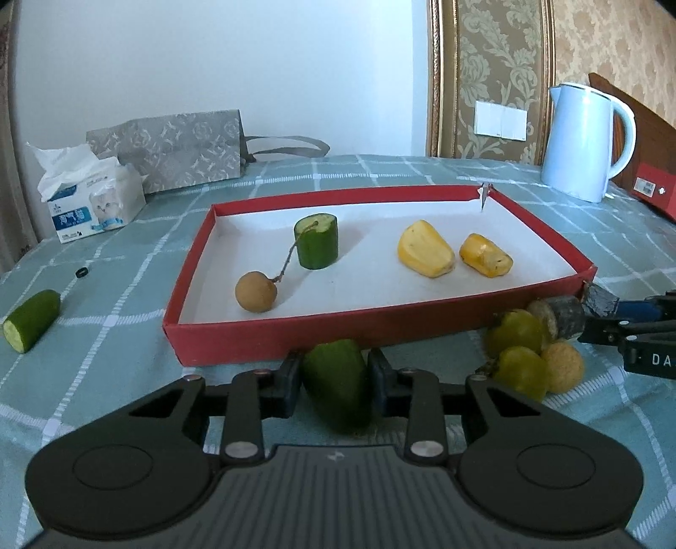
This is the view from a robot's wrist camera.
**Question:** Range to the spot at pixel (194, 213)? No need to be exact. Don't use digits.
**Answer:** thirty-eight centimetres

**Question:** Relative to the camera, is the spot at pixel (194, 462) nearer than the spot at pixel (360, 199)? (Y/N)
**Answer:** Y

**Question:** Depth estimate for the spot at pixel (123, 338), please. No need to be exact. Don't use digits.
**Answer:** nineteen centimetres

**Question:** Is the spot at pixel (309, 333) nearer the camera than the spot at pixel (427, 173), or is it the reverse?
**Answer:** the spot at pixel (309, 333)

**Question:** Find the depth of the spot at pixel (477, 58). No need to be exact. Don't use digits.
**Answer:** fifty-nine centimetres

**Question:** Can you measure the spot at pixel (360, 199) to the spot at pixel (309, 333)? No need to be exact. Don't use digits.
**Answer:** twenty-one centimetres

